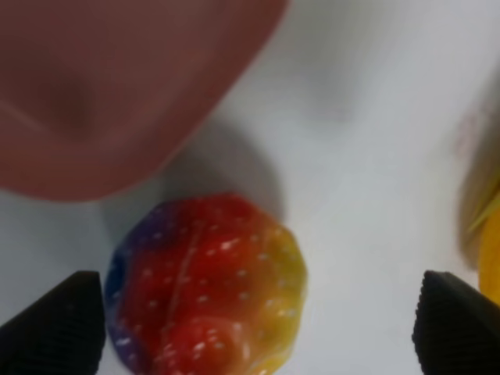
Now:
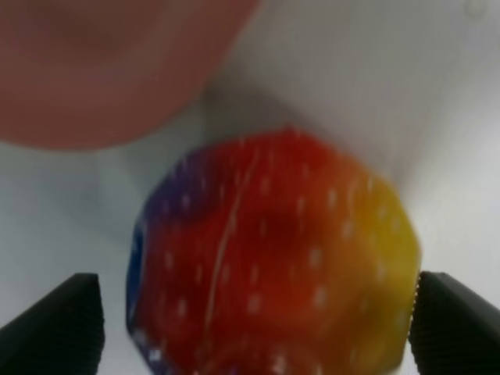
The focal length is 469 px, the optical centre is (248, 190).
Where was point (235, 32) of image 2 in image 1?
[194, 126]
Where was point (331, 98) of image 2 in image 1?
[257, 171]
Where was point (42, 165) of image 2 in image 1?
[41, 212]
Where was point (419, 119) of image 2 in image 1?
[313, 187]
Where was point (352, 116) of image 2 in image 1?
[271, 183]
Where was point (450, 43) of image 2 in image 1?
[330, 140]
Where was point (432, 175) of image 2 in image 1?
[323, 224]
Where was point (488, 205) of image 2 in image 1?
[359, 245]
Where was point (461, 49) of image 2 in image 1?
[337, 145]
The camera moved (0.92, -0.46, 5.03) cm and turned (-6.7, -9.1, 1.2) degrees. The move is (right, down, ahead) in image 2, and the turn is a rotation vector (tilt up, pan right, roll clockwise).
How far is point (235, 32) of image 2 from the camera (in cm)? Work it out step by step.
Same point in image 1: (194, 126)
Lens distortion: small
Without the rotation = (194, 126) rotated by (6.7, 9.1, -1.2) degrees = (267, 70)
Parallax in y = 70 − 32 = 38 px
Pixels from centre = 70 − 190 = -120 px
Depth = (focal length × move down − pixels from centre × move ahead) / parallax = (469 × (-0.46) − (-120) × 5.03) / 38 = (-215.74 − (-603.6)) / 38 = 387.86 / 38 = 10.2 cm
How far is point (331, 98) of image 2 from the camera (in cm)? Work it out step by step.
Same point in image 1: (257, 171)
Lens distortion: small
Without the rotation = (257, 171) rotated by (6.7, 9.1, -1.2) degrees = (332, 114)
Parallax in y = 114 − 98 = 16 px
Pixels from centre = 114 − 190 = -76 px
Depth = (focal length × move down − pixels from centre × move ahead) / parallax = (469 × (-0.46) − (-76) × 5.03) / 16 = (-215.74 − (-382.28)) / 16 = 166.54 / 16 = 10.4 cm
